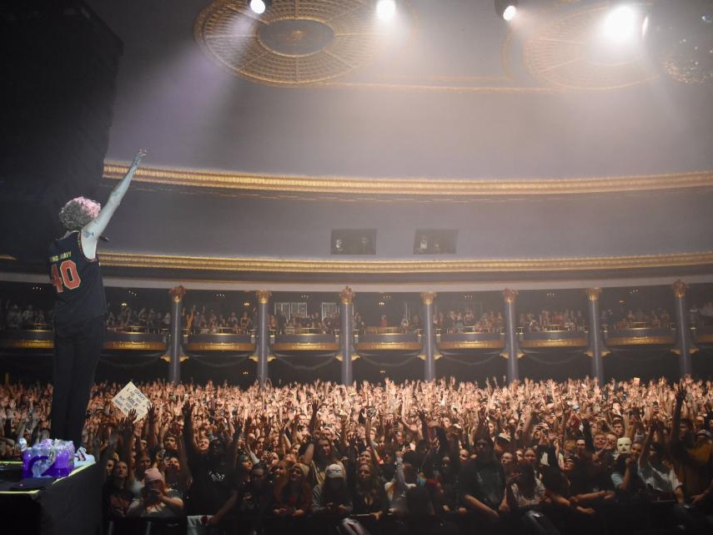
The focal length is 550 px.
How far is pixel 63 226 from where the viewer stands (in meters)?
3.72

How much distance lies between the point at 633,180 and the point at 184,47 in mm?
7256

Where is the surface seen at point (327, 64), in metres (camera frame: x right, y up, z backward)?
(-0.32, 2.22, -5.99)

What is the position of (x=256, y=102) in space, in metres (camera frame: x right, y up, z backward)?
(-1.28, 2.11, -6.96)

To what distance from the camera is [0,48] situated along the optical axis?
3.76m

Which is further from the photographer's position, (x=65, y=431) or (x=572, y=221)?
(x=572, y=221)

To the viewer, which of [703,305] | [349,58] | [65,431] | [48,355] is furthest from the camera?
[703,305]

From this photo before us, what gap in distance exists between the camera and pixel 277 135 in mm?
7859

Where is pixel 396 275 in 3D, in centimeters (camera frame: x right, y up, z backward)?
(71, -13, -975)

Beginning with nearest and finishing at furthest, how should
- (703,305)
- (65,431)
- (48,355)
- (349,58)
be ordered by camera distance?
(65,431)
(349,58)
(48,355)
(703,305)

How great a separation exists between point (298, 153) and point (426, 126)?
1.98m

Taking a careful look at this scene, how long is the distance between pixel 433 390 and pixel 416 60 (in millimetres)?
4869

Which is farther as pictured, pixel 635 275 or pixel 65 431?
pixel 635 275

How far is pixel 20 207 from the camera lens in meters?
4.09

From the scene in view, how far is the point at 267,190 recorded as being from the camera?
883cm

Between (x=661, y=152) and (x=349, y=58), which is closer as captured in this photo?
(x=349, y=58)

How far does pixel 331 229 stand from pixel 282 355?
7.71ft

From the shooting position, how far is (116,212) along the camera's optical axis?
8.43m

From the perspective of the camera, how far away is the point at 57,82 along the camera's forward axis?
3.82m

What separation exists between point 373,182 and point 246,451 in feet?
16.4

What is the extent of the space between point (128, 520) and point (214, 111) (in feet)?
15.9

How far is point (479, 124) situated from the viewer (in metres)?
7.90

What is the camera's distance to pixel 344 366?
9.28 m
